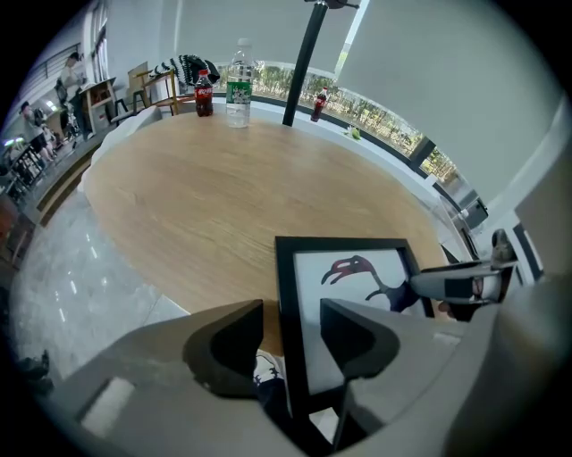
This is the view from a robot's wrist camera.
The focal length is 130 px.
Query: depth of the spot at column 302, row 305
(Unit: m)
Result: 0.098m
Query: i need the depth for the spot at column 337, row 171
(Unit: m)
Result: 0.249m
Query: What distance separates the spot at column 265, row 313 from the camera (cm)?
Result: 10.4cm
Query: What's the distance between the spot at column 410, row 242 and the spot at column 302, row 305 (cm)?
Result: 22.6cm
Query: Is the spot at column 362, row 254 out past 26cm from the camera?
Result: no
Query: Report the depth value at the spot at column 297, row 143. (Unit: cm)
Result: 28.9cm
